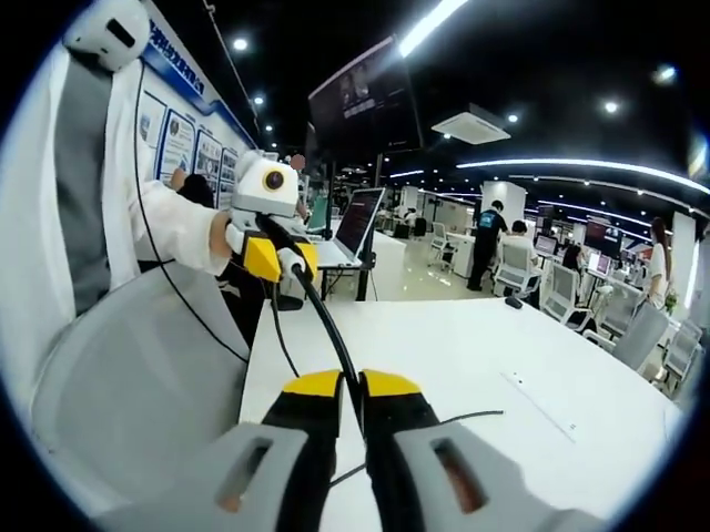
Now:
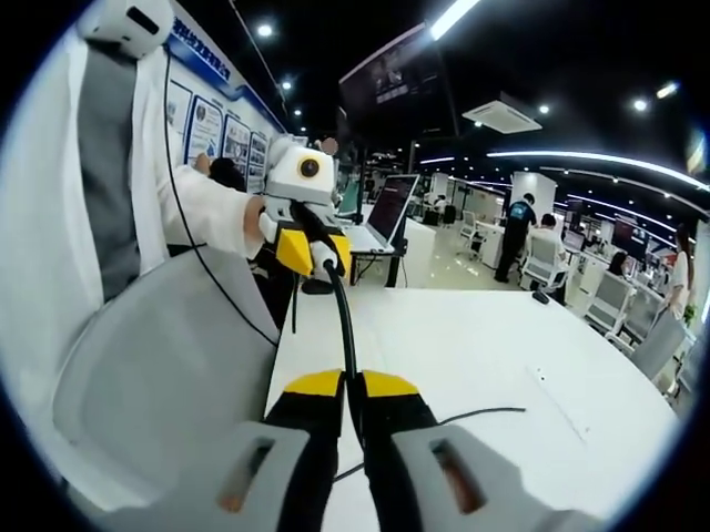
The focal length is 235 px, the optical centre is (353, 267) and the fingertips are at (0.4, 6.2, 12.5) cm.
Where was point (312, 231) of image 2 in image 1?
[278, 239]
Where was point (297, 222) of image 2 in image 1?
[264, 232]
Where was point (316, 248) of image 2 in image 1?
[284, 254]
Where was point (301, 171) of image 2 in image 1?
[266, 183]
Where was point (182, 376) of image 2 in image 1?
[154, 392]
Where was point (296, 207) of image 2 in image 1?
[262, 219]
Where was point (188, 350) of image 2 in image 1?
[158, 367]
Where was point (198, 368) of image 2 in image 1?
[168, 384]
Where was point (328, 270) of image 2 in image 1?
[297, 275]
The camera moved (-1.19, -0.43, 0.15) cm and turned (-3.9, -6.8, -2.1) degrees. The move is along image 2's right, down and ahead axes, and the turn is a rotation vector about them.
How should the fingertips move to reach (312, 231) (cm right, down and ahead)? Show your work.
In image 1: (278, 239)
Lens distortion: small
With the camera's turn undone = (278, 239) rotated by (3.9, 6.8, 2.1) degrees = (308, 222)
Parallax in y = 222 - 231 = -9 px, too small to triangulate
Estimated depth ≈ 23.5 cm
Right of the camera = (x - centre x) × depth / focal length = (312 - 353) × 23.5 / 235 = -4.1 cm
Down from the camera = (y - centre y) × depth / focal length = (231 - 267) × 23.5 / 235 = -3.6 cm
From the fingertips = (right, down, depth) - fingertips = (-4.1, -3.6, 23.5) - (0.4, 6.2, 12.5) = (-4.5, -9.8, 11.0) cm
Between the fingers? no
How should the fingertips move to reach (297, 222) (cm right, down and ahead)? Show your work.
In image 1: (264, 232)
Lens distortion: small
With the camera's turn undone = (264, 232) rotated by (3.9, 6.8, 2.1) degrees = (295, 214)
Parallax in y = 214 - 222 = -8 px, too small to triangulate
Estimated depth ≈ 23.0 cm
Right of the camera ≈ -5.7 cm
Down from the camera ≈ -4.6 cm
From the fingertips = (right, down, depth) - fingertips = (-5.7, -4.6, 23.0) - (0.4, 6.2, 12.5) = (-6.1, -10.8, 10.5) cm
Between the fingers? no
